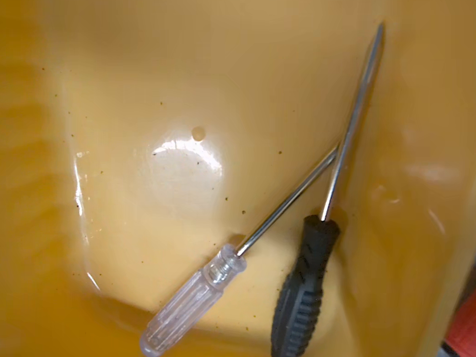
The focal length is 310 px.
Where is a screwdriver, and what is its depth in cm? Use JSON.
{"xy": [197, 295], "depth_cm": 15.1}
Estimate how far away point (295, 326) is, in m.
0.140
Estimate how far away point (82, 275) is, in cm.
16.7
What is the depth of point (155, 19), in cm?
13.0
